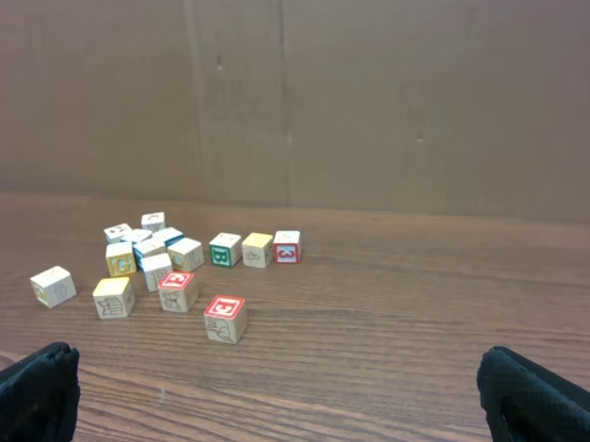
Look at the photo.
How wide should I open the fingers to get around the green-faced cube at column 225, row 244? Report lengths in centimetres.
4 cm.
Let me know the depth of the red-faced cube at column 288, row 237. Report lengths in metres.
0.49 m.
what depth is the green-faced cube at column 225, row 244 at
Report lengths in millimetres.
487 mm.
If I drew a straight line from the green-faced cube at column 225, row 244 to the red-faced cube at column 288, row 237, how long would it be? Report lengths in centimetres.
8 cm.
